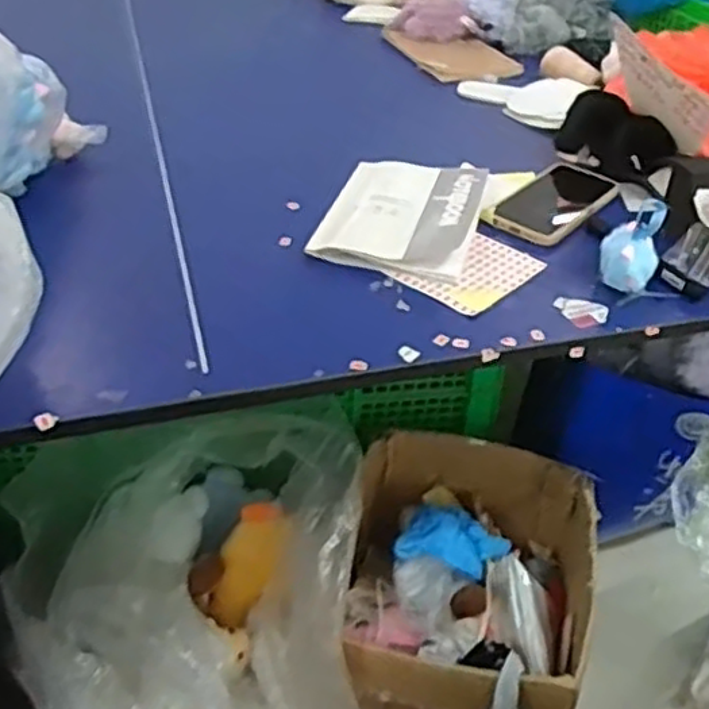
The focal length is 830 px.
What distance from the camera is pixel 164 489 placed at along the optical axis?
3.308ft

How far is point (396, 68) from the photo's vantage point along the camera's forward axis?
1.14m

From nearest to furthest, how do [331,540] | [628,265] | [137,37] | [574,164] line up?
[628,265]
[331,540]
[574,164]
[137,37]

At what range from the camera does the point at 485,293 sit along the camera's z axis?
70.8 centimetres

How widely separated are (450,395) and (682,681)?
0.43 metres

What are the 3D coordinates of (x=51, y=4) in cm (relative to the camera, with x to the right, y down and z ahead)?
(-46.7, -54.4, 128.8)

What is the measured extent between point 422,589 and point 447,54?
0.75 m

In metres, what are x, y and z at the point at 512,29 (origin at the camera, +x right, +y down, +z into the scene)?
(0.243, -0.502, 1.217)

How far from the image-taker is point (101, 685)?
77.2cm

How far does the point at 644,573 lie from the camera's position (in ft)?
3.83

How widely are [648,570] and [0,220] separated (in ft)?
3.17

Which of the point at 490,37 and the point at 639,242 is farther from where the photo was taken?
the point at 490,37

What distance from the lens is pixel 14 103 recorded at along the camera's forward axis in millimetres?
727

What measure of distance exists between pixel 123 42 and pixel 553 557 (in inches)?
35.08

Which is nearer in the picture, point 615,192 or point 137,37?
point 615,192

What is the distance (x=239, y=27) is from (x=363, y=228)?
2.206 feet

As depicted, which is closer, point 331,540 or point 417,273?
point 417,273

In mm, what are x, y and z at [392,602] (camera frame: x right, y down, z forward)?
(45, 269, 945)

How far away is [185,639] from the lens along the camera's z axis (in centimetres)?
78.5

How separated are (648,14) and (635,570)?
33.48 inches

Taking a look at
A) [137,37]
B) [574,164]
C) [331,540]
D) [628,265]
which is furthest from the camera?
[137,37]

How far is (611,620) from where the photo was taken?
107.2cm

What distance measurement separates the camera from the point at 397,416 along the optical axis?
106.7cm
